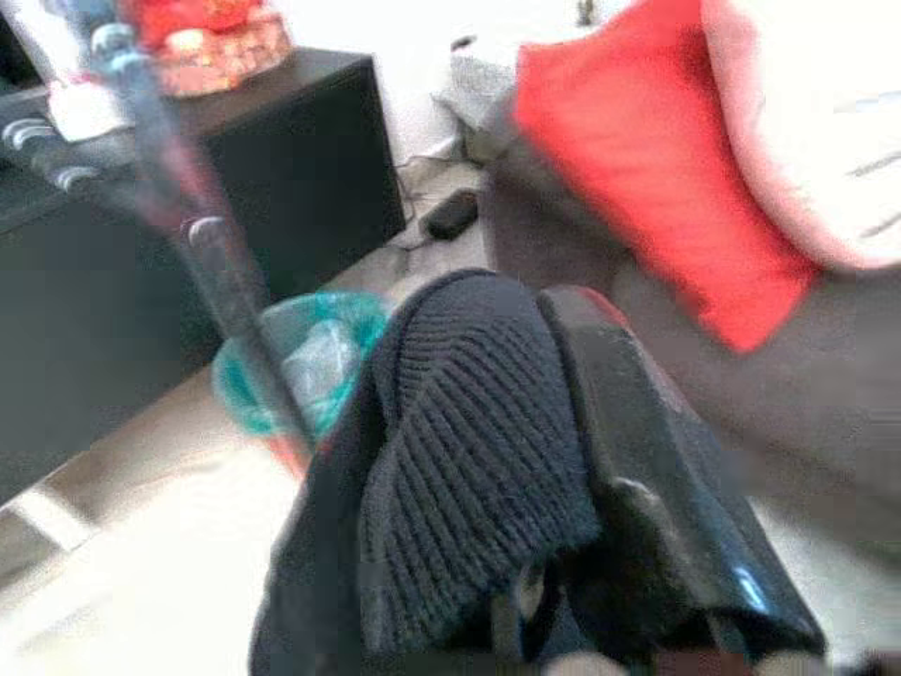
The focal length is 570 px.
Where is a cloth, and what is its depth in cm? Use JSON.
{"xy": [483, 451], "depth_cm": 5.6}
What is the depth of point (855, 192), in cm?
44.5
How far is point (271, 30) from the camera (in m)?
0.934
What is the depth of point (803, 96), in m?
0.433
